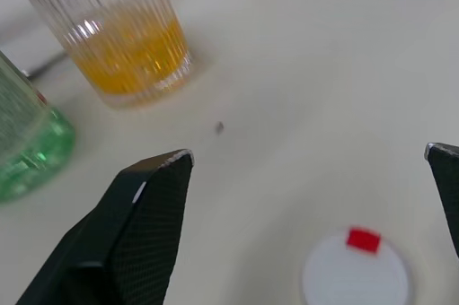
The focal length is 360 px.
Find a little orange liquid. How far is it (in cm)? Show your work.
Position in the image: (124, 56)
Opposite edges: (82, 71), (178, 23)
Span in pixels = √((178 − 82)² + (71 − 23)²) = 107 px
Physical span ≈ 6.4 cm
Depth = focal length × physical span ÷ span in pixels = 360 × 6.4 ÷ 107 = 21.5 cm
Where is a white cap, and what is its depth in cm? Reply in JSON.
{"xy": [355, 284], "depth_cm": 11.7}
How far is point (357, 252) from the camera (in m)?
0.124
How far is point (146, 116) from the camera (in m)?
0.214
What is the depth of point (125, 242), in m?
0.060
